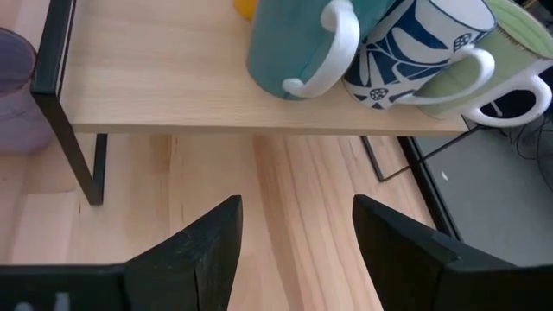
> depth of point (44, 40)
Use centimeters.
Point (44, 40) sits about 16.2 cm away.
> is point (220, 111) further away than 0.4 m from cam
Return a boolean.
false
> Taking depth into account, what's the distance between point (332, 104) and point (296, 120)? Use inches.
Approximately 1.9 in.
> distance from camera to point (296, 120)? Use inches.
Estimated at 9.7 in.
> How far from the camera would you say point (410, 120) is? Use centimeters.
Estimated at 30.2 cm.
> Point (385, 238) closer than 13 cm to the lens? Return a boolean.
true
